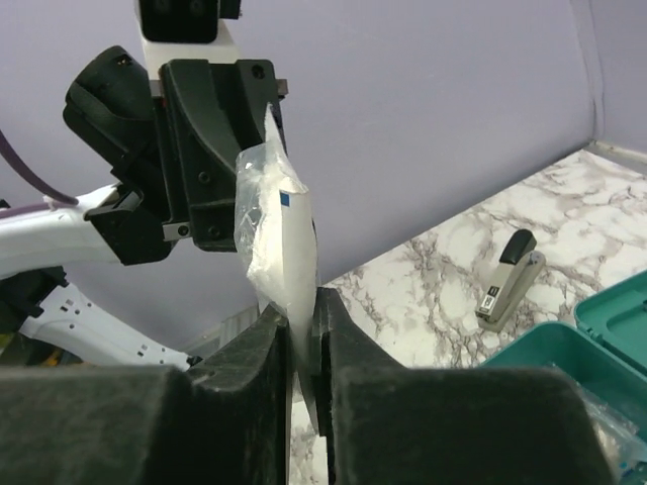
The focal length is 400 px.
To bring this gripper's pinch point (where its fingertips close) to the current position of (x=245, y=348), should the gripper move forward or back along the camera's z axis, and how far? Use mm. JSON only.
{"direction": "back", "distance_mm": 61}

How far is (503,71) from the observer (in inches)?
26.39

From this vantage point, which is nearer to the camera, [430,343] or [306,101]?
[430,343]

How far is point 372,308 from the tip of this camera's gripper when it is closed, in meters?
0.546

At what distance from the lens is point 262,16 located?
0.582 metres

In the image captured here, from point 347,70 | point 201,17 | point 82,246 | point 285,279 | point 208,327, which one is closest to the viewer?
point 285,279

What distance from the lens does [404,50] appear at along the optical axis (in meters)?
0.632

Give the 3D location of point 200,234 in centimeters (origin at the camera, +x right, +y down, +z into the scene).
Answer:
(-6.8, -0.5, 21.8)

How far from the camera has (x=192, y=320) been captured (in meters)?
0.853

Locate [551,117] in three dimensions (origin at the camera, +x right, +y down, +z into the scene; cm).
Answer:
(41.6, -23.3, 72.4)

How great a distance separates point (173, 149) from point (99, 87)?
0.088 metres

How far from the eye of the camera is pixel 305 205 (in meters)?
0.106

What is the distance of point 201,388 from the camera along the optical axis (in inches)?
1.35

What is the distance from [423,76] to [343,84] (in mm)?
135

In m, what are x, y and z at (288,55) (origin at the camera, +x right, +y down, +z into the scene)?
(-0.057, -0.293, 0.612)

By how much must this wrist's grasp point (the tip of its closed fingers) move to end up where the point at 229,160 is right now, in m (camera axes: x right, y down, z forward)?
(-0.038, -0.058, 0.037)

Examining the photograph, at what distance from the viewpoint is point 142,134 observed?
0.892 ft

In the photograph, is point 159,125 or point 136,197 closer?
point 159,125

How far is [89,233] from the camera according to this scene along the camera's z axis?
347mm

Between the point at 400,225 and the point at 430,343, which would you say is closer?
the point at 430,343

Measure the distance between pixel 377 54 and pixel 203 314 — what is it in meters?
0.609

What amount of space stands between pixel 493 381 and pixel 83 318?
54.5 cm

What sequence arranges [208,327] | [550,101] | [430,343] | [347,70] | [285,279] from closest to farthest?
[285,279], [430,343], [347,70], [550,101], [208,327]

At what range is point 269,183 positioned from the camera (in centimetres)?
12.7

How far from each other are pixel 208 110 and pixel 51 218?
24.5cm

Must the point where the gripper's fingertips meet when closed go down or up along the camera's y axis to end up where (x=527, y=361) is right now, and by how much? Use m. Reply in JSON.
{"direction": "down", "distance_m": 0.095}

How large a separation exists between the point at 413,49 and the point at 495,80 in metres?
0.160
